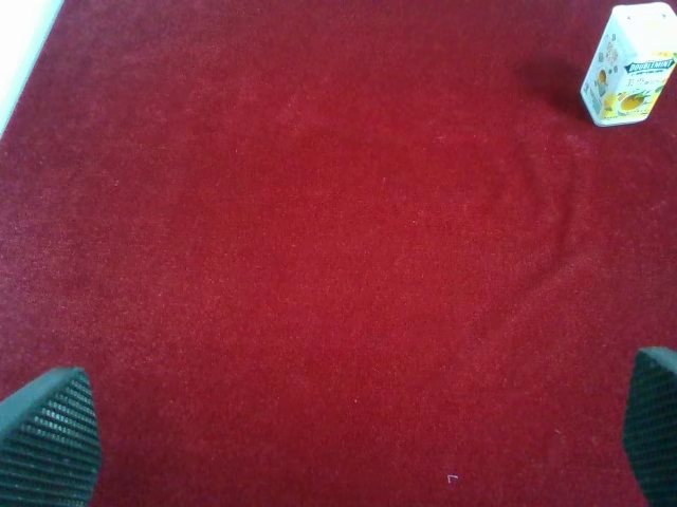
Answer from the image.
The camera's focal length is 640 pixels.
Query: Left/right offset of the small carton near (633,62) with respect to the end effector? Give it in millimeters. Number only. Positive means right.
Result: +197
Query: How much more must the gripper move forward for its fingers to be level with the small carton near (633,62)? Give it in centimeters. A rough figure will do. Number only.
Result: 35
